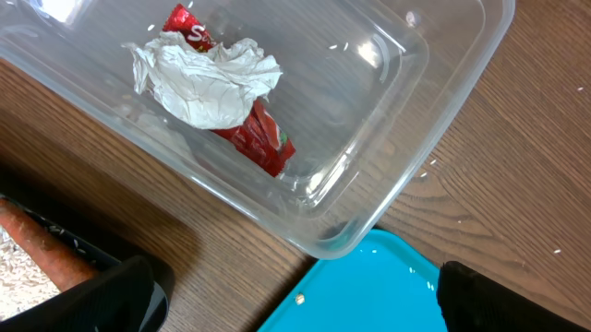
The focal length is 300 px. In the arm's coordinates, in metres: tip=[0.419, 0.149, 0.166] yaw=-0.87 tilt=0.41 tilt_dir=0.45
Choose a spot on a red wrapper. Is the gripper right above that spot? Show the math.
Red wrapper: pixel (259, 138)
Where the gripper would land: (274, 193)
Offset right in the picture ≈ -0.013 m
Offset up in the picture ≈ 0.046 m
Picture right, in the arm's axes = (cos(yaw), sin(yaw)) = (cos(-0.87), sin(-0.87)) = (0.645, -0.764)
Picture up, in the arm's axes = (-sin(yaw), cos(yaw)) = (0.764, 0.645)
Move = offset right × picture right + offset up × picture up = -0.013 × (0.645, -0.764) + 0.046 × (0.764, 0.645) = (0.027, 0.040) m
Target = tip + move = (0.419, 0.149) + (0.027, 0.040) = (0.446, 0.189) m
Length of the move = √(0.027² + 0.040²) = 0.048 m
Lined up (within 0.02 m)? 0.048 ≥ 0.02, so no
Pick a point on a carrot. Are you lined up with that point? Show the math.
Carrot: pixel (27, 230)
Where the gripper would land: (274, 193)
Offset right in the picture ≈ -0.188 m
Offset up in the picture ≈ -0.026 m
Picture right, in the arm's axes = (cos(yaw), sin(yaw)) = (cos(-0.87), sin(-0.87)) = (0.645, -0.764)
Picture up, in the arm's axes = (-sin(yaw), cos(yaw)) = (0.764, 0.645)
Move = offset right × picture right + offset up × picture up = -0.188 × (0.645, -0.764) + (-0.026) × (0.764, 0.645) = (-0.141, 0.127) m
Target = tip + move = (0.419, 0.149) + (-0.141, 0.127) = (0.278, 0.276) m
Length of the move = √((-0.141)² + 0.127²) = 0.190 m
Lined up (within 0.02 m)? 0.190 ≥ 0.02, so no
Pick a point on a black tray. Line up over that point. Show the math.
Black tray: pixel (83, 244)
Where the gripper would land: (274, 193)
Offset right in the picture ≈ -0.151 m
Offset up in the picture ≈ -0.040 m
Picture right, in the arm's axes = (cos(yaw), sin(yaw)) = (cos(-0.87), sin(-0.87)) = (0.645, -0.764)
Picture up, in the arm's axes = (-sin(yaw), cos(yaw)) = (0.764, 0.645)
Move = offset right × picture right + offset up × picture up = -0.151 × (0.645, -0.764) + (-0.040) × (0.764, 0.645) = (-0.128, 0.090) m
Target = tip + move = (0.419, 0.149) + (-0.128, 0.090) = (0.291, 0.239) m
Length of the move = √((-0.128)² + 0.090²) = 0.156 m
Lined up already (within 0.02 m)? 0.156 ≥ 0.02, so no
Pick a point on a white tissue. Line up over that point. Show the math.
White tissue: pixel (208, 78)
Where the gripper would land: (274, 193)
Offset right in the picture ≈ -0.046 m
Offset up in the picture ≈ 0.085 m
Picture right, in the arm's axes = (cos(yaw), sin(yaw)) = (cos(-0.87), sin(-0.87)) = (0.645, -0.764)
Picture up, in the arm's axes = (-sin(yaw), cos(yaw)) = (0.764, 0.645)
Move = offset right × picture right + offset up × picture up = -0.046 × (0.645, -0.764) + 0.085 × (0.764, 0.645) = (0.035, 0.090) m
Target = tip + move = (0.419, 0.149) + (0.035, 0.090) = (0.454, 0.239) m
Length of the move = √(0.035² + 0.090²) = 0.097 m
Lined up already (within 0.02 m)? 0.097 ≥ 0.02, so no
